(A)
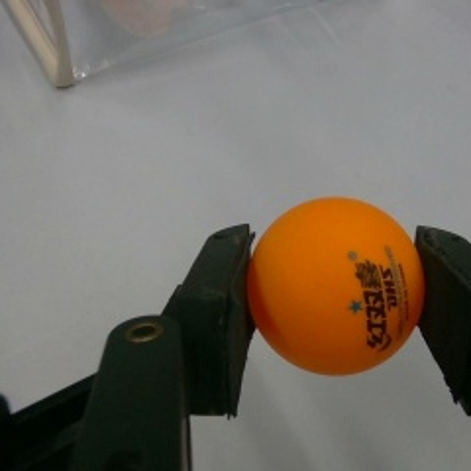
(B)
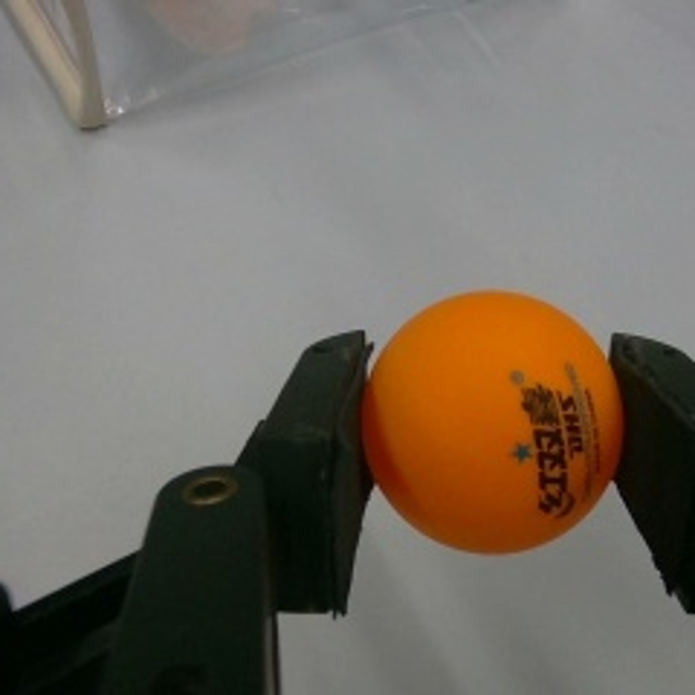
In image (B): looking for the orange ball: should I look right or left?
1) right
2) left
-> 1
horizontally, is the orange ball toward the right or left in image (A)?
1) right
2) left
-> 1
